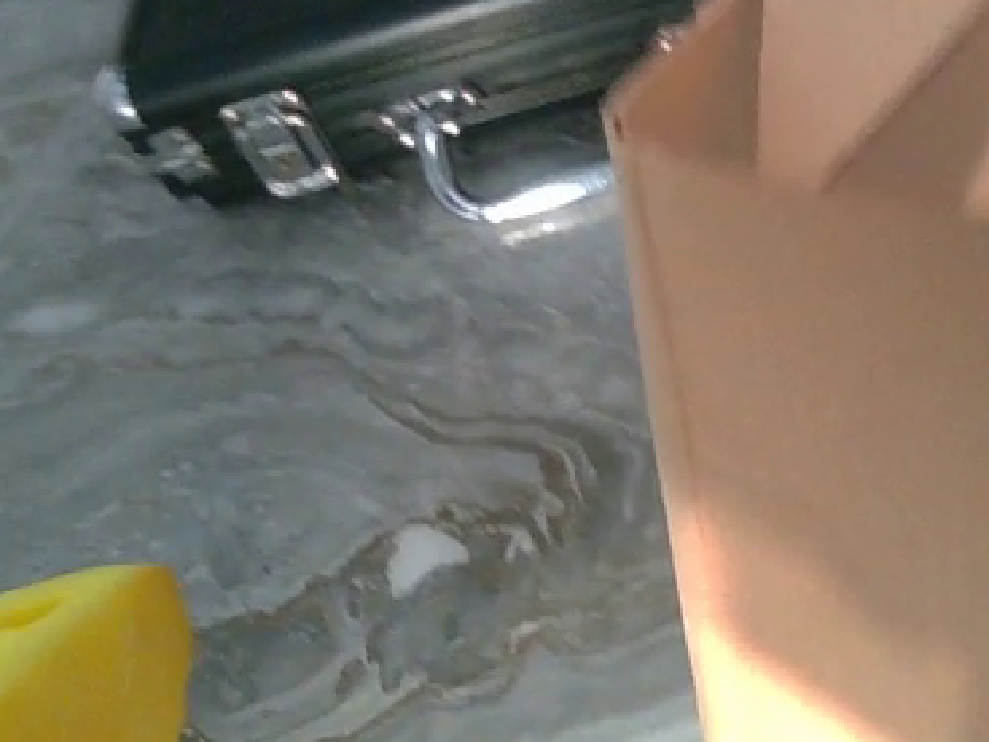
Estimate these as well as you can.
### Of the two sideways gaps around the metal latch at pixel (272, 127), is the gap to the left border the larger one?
no

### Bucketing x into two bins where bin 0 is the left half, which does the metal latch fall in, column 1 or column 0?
column 0

